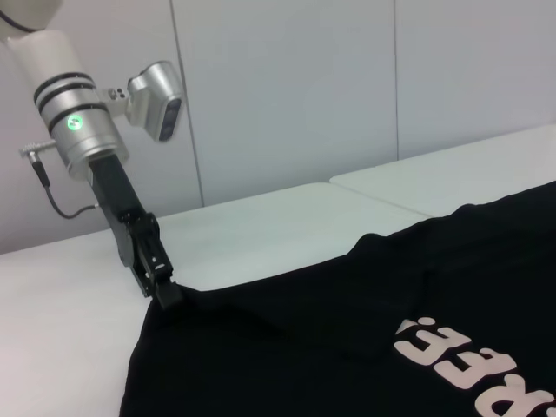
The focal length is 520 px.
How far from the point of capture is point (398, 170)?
3.039ft

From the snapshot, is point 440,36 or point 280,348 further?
point 440,36

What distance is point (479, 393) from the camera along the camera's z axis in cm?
34.5

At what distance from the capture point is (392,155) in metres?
1.03

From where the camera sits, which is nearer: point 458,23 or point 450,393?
point 450,393

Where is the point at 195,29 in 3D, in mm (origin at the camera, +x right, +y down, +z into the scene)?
(-138, -284, 835)

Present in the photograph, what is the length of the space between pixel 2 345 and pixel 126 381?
16.6 centimetres

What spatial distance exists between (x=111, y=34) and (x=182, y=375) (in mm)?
579

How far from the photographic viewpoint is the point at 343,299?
19.09 inches

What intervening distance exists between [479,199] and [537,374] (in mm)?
408

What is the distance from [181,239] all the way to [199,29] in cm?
34.8

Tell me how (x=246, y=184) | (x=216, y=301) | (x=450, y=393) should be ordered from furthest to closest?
(x=246, y=184) → (x=216, y=301) → (x=450, y=393)

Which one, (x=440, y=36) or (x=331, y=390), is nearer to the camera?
(x=331, y=390)

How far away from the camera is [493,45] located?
3.444 feet

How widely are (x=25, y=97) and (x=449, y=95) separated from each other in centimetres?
75.3

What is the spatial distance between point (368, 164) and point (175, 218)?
40.0cm

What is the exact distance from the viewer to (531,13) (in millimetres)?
1064

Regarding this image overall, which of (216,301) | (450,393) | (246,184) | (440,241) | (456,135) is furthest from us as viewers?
(456,135)

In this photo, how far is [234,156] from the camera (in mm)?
908

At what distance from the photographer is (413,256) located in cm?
56.2

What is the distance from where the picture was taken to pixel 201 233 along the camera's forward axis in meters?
0.73

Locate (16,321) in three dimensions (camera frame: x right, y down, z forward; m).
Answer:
(-0.268, 0.113, 0.535)

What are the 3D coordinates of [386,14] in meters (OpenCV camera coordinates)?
(0.184, -0.350, 0.950)
